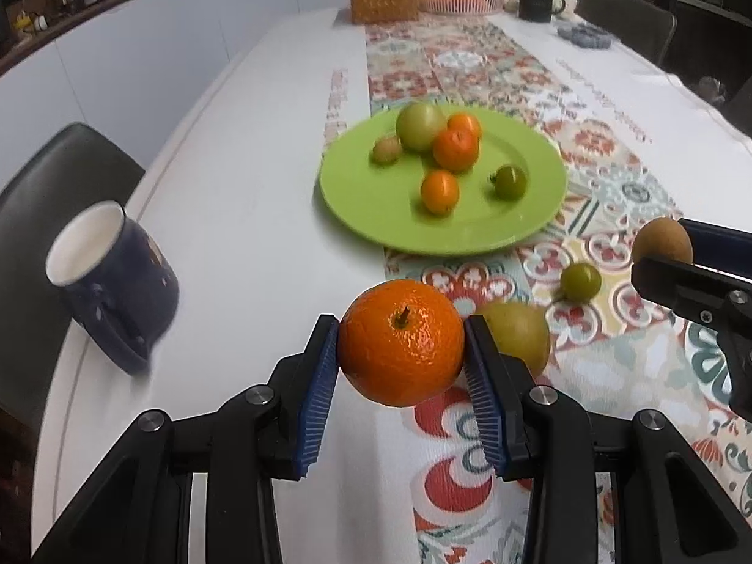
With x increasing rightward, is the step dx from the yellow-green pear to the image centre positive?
no

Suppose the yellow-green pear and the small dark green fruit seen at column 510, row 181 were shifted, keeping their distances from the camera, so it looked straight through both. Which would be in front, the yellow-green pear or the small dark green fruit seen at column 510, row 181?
the yellow-green pear

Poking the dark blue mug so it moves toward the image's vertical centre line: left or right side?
left

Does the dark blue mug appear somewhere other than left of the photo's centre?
no

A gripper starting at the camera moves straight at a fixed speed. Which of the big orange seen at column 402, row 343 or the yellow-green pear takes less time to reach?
the big orange

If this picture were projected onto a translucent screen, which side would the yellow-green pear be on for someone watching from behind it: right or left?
left

